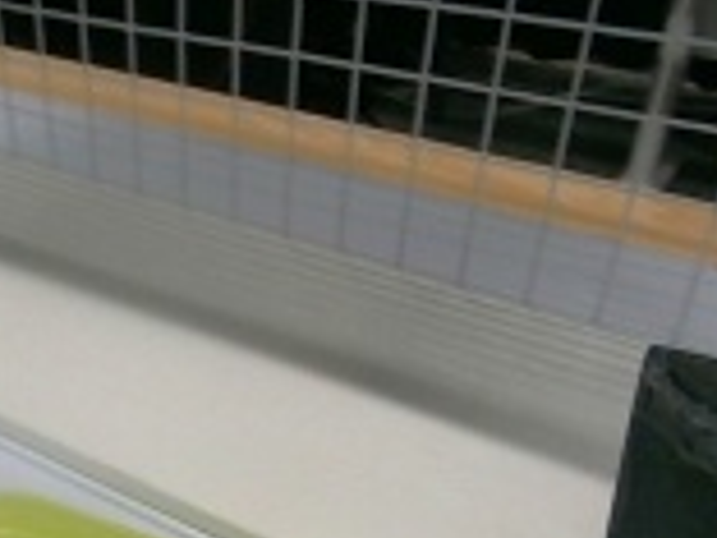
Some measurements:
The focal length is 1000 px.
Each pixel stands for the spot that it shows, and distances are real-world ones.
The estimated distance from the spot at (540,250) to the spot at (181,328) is 139 millimetres.
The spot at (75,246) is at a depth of 418 millimetres.
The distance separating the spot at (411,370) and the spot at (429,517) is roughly 72 millimetres.
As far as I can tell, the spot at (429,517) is 302 millimetres from the camera.
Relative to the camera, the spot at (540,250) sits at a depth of 406 millimetres.
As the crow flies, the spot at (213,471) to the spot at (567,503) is 105 millimetres.
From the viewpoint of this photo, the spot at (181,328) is 372 millimetres away.
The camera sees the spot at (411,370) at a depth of 363 millimetres.
